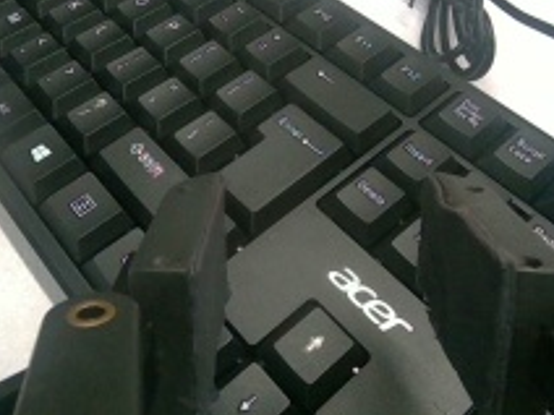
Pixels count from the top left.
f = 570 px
How far back is the surface at (50, 66) relative to the surface at (137, 215), as seen by the camera?
Answer:
About 2.8 cm
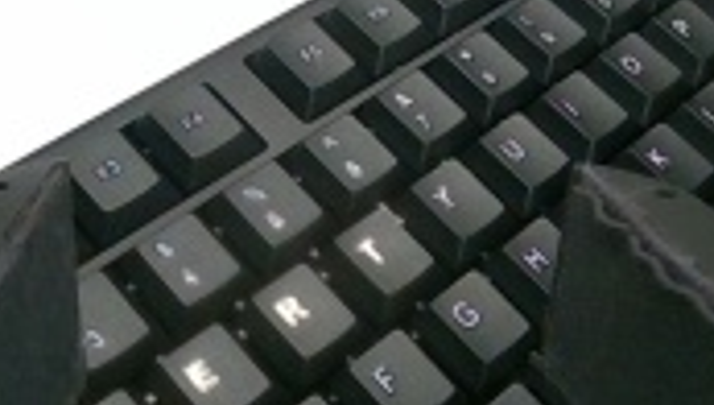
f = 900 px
How far back is the surface at (472, 328) relative to the surface at (645, 307), as seen by the camera?
Answer:
About 6.2 cm
